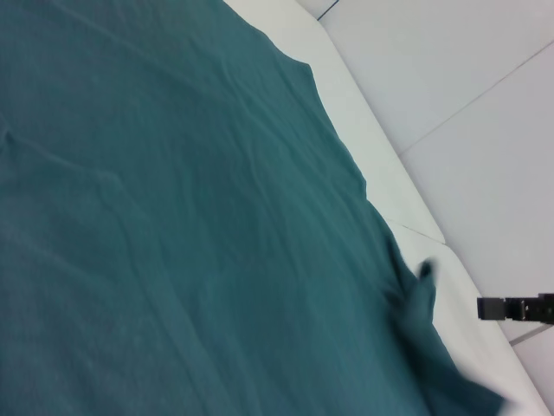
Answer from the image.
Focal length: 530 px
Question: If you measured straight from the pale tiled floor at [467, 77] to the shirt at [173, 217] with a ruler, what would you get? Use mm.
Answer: 734mm.

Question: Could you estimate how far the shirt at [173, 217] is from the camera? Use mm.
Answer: 347mm.

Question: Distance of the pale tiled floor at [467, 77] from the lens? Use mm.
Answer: 914mm.

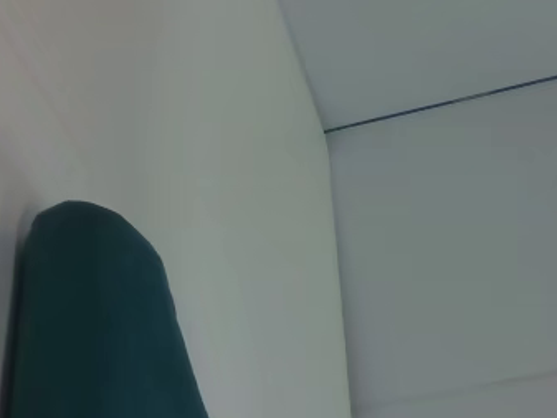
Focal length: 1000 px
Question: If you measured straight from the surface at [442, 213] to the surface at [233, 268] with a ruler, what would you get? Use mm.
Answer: 511mm.

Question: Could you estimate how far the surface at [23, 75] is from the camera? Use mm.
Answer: 395mm.

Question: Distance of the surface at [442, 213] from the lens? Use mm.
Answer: 1114mm.

